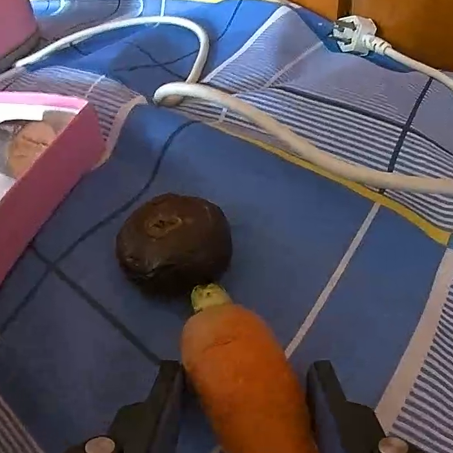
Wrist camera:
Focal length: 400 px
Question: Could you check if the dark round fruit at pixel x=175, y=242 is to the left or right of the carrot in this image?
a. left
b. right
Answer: a

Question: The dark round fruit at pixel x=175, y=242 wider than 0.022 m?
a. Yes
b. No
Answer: a

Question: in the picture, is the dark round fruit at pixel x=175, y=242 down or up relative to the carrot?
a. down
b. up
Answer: b

